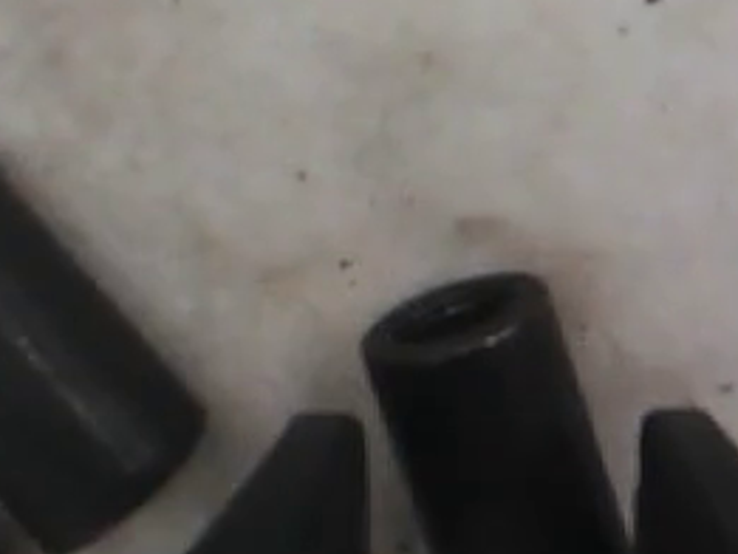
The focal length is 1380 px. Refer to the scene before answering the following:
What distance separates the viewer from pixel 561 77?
12.4 cm

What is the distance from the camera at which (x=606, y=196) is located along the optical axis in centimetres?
12.7

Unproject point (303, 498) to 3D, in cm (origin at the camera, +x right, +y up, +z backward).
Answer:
(-0.4, -1.5, -10.0)

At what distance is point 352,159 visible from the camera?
0.416ft

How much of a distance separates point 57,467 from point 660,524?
0.163 ft

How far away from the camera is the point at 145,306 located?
0.430ft

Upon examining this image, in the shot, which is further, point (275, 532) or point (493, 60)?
point (493, 60)

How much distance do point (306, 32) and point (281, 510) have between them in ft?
0.148

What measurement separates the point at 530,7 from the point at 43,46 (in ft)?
0.142

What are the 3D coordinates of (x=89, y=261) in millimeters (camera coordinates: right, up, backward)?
(-25, 2, -130)

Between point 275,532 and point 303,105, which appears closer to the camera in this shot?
point 275,532

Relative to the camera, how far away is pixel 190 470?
13.6 cm

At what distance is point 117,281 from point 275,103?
0.022 meters

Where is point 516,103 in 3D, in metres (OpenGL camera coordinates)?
(0.013, 0.016, -0.125)

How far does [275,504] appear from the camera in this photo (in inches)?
3.91

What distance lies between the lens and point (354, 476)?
0.355ft

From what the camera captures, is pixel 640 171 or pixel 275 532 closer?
pixel 275 532

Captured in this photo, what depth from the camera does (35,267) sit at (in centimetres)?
11.8

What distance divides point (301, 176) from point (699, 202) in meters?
0.037

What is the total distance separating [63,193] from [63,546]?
0.100 ft

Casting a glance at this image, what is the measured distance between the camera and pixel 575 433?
0.119m
